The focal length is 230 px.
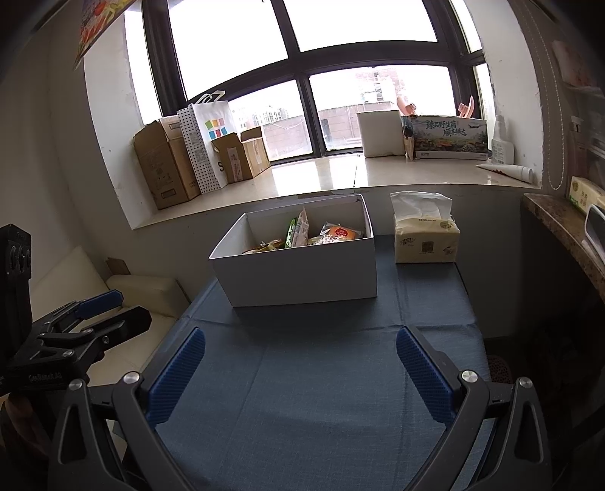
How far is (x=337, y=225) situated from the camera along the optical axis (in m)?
0.503

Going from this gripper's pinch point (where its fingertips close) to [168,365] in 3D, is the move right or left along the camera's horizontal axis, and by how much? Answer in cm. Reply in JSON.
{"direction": "left", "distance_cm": 5.2}

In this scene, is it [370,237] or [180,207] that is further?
[180,207]

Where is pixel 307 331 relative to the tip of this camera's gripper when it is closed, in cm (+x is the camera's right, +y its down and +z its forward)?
(1.4, 7.7, 23.9)

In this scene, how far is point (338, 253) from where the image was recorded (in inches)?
13.92

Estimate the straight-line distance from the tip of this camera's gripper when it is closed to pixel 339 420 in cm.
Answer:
19.4

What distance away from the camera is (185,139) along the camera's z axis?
79.2 centimetres

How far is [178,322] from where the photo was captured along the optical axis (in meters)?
0.452

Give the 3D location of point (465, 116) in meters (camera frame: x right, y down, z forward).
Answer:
(0.594, -0.516, 0.543)

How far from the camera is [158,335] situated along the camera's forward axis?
813 mm

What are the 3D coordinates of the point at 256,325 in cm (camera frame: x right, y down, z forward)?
(-7.4, 11.5, 40.2)

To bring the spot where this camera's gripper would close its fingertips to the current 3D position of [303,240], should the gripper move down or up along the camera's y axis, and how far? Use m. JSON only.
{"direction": "up", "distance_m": 0.078}

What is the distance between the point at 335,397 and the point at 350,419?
1.47 inches

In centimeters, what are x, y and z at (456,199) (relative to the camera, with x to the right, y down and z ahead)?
(37.7, -14.8, 44.8)

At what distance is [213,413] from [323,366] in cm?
17.8

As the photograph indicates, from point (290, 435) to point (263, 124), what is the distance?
1.187m

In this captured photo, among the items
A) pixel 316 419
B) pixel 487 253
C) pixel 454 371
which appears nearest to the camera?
pixel 454 371

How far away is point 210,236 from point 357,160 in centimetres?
58.2

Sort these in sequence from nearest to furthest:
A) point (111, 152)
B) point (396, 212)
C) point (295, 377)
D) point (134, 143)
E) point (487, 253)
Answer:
point (295, 377), point (396, 212), point (487, 253), point (111, 152), point (134, 143)

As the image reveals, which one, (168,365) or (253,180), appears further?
(253,180)

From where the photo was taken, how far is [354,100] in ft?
2.737

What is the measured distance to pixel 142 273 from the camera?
98.5cm

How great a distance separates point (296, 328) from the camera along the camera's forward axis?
378mm

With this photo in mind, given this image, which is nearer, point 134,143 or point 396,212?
point 396,212

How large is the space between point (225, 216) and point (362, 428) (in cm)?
62.3

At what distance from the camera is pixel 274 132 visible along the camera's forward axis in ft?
3.329

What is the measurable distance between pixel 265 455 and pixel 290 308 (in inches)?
10.29
